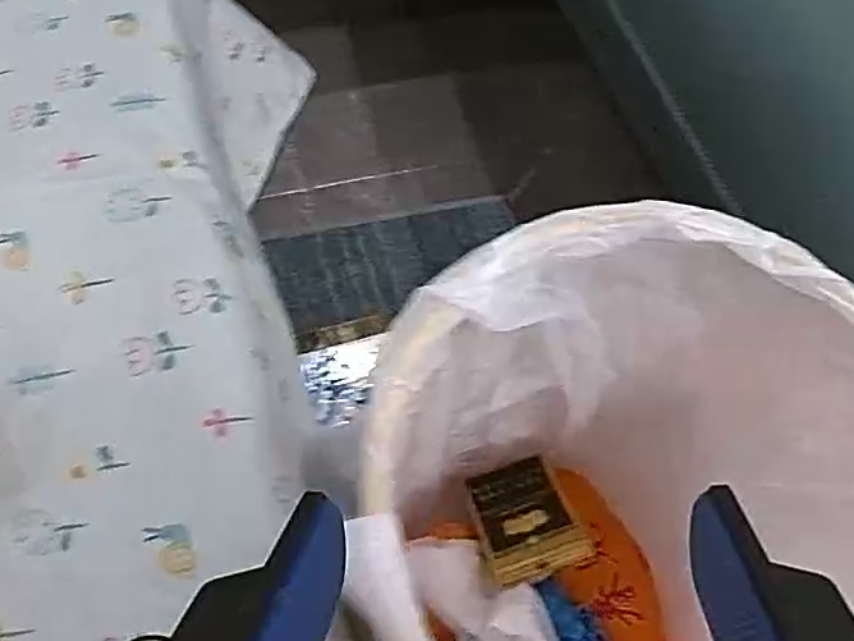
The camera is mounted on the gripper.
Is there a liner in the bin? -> Yes, the bin has a thin white liner.
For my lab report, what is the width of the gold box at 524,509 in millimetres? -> 53 mm
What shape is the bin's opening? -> Round
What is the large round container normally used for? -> Holding trash
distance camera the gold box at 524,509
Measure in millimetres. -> 437 mm
